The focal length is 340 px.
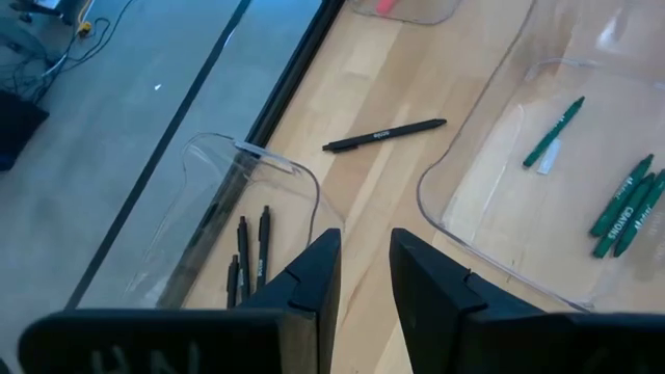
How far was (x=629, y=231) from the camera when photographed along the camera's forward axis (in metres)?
0.282

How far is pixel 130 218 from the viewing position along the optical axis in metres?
1.631

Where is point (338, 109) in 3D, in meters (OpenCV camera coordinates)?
(0.003, -0.104, 0.430)

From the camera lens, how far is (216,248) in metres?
0.421

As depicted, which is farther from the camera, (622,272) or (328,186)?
(328,186)

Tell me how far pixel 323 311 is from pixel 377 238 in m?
0.296

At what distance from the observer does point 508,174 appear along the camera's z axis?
33.7 centimetres

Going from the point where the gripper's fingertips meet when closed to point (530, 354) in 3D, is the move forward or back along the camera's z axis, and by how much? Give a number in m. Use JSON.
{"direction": "back", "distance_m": 0.068}

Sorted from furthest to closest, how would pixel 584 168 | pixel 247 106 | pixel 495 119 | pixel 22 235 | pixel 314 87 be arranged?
pixel 22 235
pixel 247 106
pixel 314 87
pixel 495 119
pixel 584 168

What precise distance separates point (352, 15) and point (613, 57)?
1.023ft

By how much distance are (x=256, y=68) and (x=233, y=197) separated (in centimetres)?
141.0

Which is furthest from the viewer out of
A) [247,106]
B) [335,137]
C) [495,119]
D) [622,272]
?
[247,106]

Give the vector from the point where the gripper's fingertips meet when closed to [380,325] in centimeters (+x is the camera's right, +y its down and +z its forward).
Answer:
(3.5, 11.4, 22.2)

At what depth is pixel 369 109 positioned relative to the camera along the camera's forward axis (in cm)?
41.5

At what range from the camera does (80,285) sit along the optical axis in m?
1.595

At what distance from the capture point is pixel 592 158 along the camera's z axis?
0.315 meters

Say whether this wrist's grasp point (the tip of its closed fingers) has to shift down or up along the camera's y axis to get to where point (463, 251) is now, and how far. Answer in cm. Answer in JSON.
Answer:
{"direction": "down", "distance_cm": 4.0}

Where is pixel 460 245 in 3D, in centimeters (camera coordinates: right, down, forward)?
(12.4, 5.4, 33.1)

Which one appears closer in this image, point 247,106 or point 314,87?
point 314,87

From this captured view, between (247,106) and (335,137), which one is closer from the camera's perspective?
(335,137)

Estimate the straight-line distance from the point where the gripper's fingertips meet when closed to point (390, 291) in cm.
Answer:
24.8

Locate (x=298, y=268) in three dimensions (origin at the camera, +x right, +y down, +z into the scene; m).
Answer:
(-0.008, 0.018, 0.077)

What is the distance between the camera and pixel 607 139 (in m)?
0.317

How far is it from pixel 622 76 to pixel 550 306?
0.240 metres

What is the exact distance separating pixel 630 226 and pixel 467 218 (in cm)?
13.0

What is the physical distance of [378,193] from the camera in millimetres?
377

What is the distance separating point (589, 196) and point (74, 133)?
251.0 centimetres
